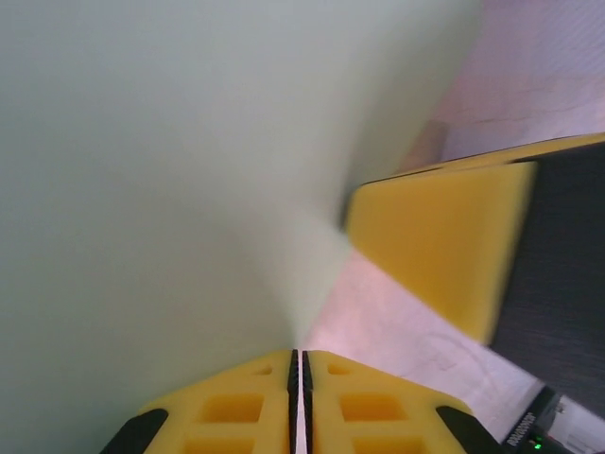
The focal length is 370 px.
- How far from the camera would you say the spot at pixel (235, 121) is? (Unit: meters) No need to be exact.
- 0.07 meters
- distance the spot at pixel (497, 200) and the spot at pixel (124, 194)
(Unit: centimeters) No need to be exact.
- 6 centimeters
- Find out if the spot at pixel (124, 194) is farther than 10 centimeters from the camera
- No
